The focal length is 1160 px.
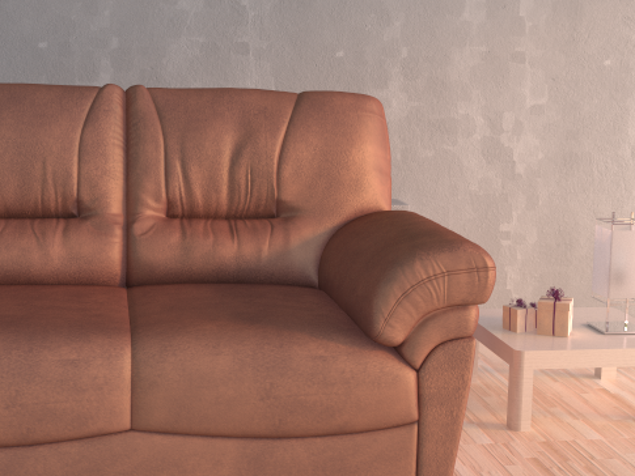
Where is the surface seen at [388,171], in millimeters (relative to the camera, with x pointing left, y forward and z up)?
(-204, 3336, 191)

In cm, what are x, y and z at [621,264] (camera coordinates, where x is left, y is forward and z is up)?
(-93, 352, -8)

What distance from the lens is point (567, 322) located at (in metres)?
3.49

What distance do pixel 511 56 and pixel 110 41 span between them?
1.48m

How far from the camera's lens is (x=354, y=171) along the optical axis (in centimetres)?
325

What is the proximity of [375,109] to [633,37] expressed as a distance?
155 centimetres

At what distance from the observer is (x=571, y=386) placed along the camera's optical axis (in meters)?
3.84

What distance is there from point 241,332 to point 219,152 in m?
0.75

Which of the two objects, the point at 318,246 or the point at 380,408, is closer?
the point at 380,408

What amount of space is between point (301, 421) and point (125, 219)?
87 centimetres

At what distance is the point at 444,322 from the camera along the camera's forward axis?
2.61m

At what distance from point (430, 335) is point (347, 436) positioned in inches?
11.5

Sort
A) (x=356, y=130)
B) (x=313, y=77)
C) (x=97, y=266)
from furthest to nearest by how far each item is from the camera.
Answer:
1. (x=313, y=77)
2. (x=356, y=130)
3. (x=97, y=266)

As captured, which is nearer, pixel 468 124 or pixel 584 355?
pixel 584 355

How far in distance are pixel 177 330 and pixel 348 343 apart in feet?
1.25

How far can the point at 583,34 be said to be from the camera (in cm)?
438

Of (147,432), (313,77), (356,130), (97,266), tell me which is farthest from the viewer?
(313,77)

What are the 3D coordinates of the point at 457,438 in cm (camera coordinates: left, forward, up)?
(-32, 266, -46)

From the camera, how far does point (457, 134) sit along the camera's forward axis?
14.3 feet

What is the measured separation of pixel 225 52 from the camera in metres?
4.15

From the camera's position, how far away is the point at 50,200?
3099 millimetres

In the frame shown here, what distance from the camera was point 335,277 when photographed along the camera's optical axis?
9.77ft
